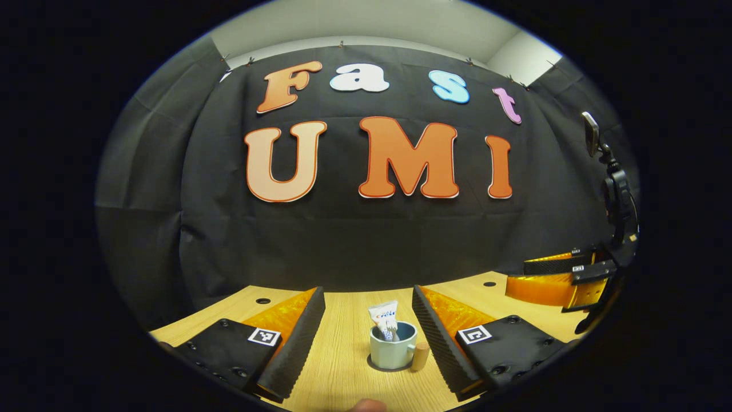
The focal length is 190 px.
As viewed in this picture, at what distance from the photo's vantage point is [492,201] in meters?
0.65

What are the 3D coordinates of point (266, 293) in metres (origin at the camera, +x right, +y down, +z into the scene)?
(-0.388, 0.368, 0.571)

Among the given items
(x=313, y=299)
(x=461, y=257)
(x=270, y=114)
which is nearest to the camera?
(x=313, y=299)

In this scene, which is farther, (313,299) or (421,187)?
(421,187)

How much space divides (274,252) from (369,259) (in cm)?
34.6

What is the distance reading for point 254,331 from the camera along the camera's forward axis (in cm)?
6.1

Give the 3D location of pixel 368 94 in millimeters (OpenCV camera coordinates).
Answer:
(7, -490, 558)

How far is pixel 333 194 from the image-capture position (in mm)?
581

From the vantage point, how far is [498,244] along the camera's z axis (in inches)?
26.22

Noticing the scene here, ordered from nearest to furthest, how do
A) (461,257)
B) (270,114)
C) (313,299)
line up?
(313,299) → (270,114) → (461,257)

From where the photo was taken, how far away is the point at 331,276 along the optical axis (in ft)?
2.03

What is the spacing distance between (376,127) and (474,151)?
1.357 feet

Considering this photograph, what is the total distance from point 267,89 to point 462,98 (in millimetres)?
852

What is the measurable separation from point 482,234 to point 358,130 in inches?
26.91

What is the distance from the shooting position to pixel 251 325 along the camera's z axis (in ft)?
0.23

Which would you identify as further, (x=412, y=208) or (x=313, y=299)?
(x=412, y=208)

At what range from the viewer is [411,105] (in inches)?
22.75

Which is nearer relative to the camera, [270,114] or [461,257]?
[270,114]

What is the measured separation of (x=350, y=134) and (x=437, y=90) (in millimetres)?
467

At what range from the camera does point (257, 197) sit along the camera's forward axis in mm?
553

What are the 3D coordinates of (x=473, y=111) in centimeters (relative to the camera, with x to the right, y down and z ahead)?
(48.2, -50.1, 60.4)

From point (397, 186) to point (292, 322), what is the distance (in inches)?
22.20

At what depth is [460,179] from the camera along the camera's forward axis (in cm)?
62.4
